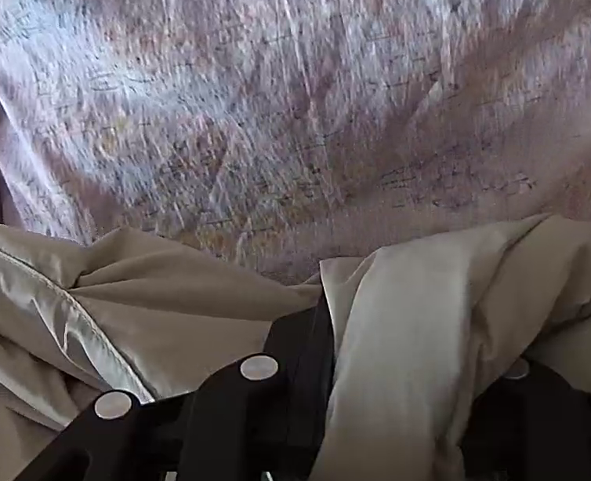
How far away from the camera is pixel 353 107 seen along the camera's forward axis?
7.25 inches

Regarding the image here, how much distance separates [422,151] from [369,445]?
0.488 feet

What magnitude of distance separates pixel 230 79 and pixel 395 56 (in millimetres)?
65

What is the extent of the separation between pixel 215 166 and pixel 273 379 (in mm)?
140

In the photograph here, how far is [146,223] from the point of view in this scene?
22.8 cm

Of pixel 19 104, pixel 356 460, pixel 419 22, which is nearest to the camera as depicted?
pixel 356 460

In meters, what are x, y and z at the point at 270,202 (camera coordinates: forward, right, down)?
(0.216, -0.011, -0.017)

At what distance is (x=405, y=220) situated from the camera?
0.697ft

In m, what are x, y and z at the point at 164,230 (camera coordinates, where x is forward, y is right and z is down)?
(0.227, -0.063, -0.003)

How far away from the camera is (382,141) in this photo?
0.193m

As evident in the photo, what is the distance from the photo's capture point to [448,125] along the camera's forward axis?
18.9cm

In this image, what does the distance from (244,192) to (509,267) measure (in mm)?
144

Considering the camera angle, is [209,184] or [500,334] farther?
[209,184]

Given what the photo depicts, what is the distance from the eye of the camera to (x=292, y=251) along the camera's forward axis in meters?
0.224

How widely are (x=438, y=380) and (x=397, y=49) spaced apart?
0.135 m

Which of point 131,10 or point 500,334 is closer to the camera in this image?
point 500,334

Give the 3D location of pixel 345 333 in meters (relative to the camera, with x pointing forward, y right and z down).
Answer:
(0.088, 0.009, 0.017)

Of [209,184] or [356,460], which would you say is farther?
[209,184]

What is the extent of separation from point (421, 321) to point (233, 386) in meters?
0.035

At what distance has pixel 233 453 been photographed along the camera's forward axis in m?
0.067

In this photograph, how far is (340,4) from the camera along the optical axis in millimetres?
165

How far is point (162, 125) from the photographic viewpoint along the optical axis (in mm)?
200

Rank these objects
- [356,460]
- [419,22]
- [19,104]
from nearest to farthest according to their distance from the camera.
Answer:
[356,460], [419,22], [19,104]
